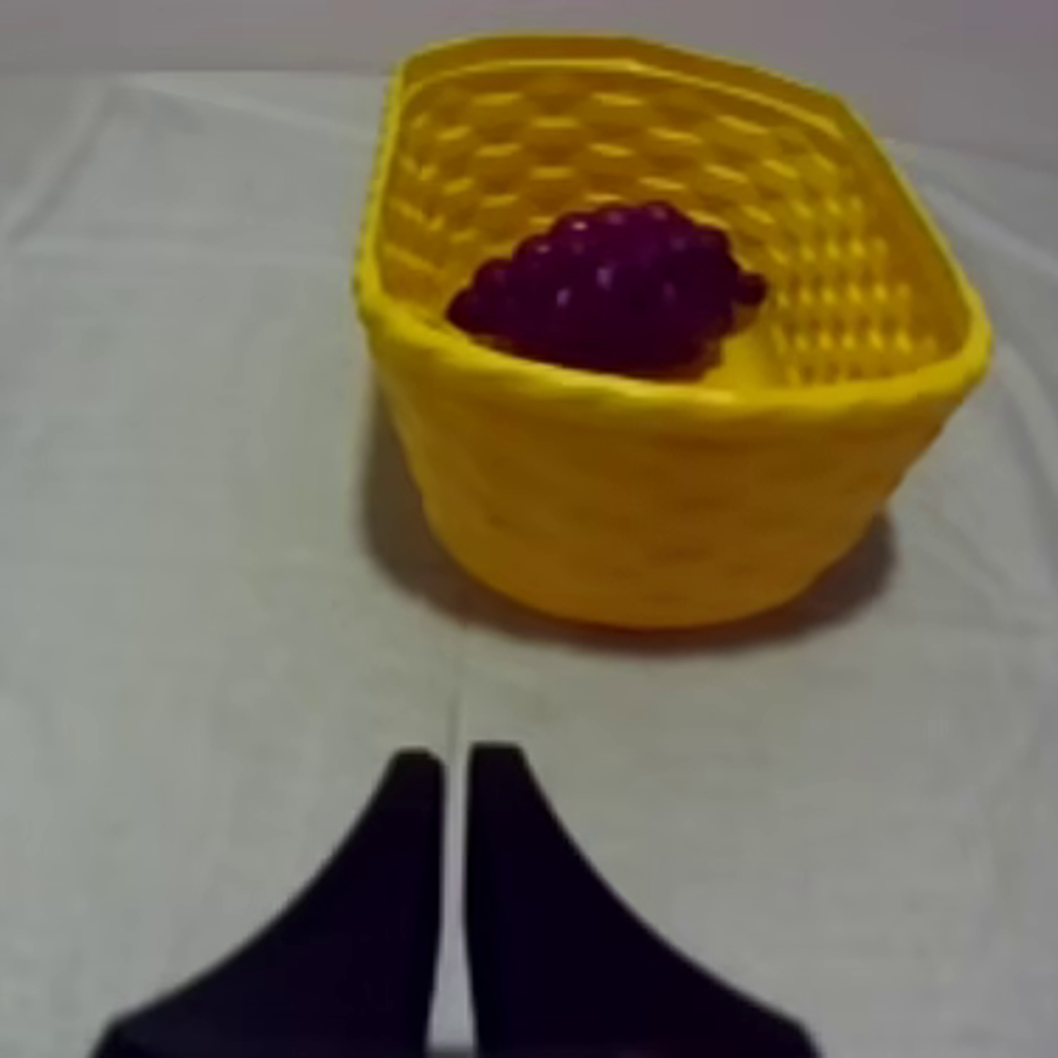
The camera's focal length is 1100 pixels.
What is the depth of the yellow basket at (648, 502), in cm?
27.7
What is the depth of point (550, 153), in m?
0.422
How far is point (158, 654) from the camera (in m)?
0.308
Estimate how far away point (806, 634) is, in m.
0.333
